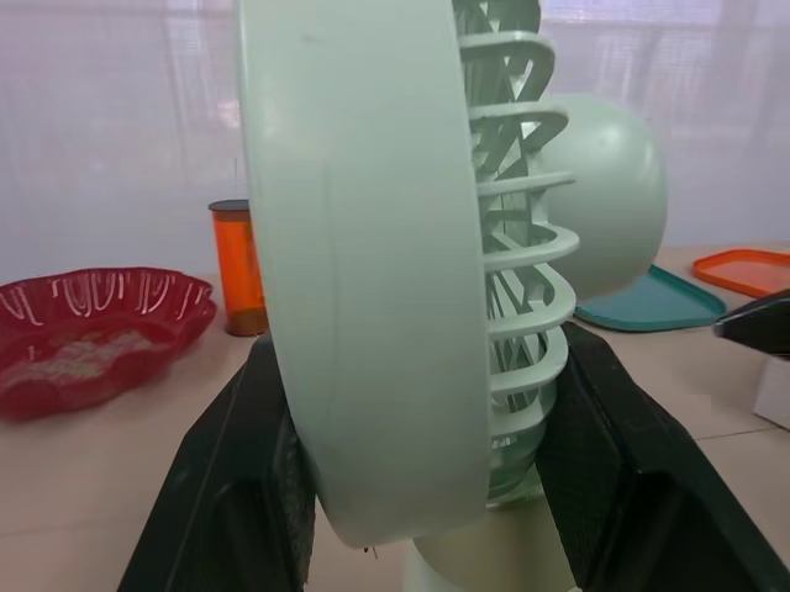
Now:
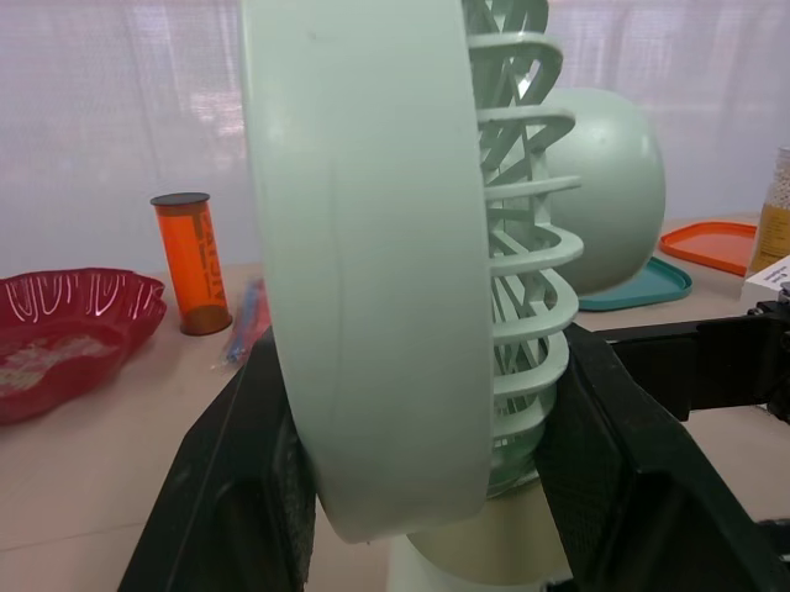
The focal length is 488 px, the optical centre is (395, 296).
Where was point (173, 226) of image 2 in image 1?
[227, 231]
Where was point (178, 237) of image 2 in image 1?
[230, 241]
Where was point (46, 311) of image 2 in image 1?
[98, 306]
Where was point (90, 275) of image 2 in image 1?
[141, 274]
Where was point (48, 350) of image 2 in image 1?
[101, 344]
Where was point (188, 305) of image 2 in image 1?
[234, 307]
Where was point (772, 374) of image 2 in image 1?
out of view
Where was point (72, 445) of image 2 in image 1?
[130, 433]
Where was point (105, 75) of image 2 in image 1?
[158, 87]
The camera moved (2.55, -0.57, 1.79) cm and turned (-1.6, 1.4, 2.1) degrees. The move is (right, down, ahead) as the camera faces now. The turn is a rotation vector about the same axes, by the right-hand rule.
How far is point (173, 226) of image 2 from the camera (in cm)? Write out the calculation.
Same point in image 1: (227, 231)
Lens distortion: small
With the camera's turn undone = (227, 231) rotated by (1.6, -1.4, -2.1) degrees = (210, 223)
Disparity in x = 210 - 173 = 37 px
Pixels from centre = 210 - 395 = -185 px
Depth = (focal length * move right - pixels from centre * move ahead) / disparity = (488 * 2.55 - (-185) * 1.79) / 37 = (1244.4 - (-331.15)) / 37 = 1575.55 / 37 = 42.6 cm
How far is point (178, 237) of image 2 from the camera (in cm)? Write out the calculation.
Same point in image 1: (230, 241)
Lens distortion: small
With the camera's turn undone = (230, 241) rotated by (1.6, -1.4, -2.1) degrees = (214, 233)
Disparity in x = 214 - 178 = 36 px
Pixels from centre = 214 - 395 = -181 px
Depth = (focal length * move right - pixels from centre * move ahead) / disparity = (488 * 2.55 - (-181) * 1.79) / 36 = (1244.4 - (-323.99)) / 36 = 1568.39 / 36 = 43.6 cm
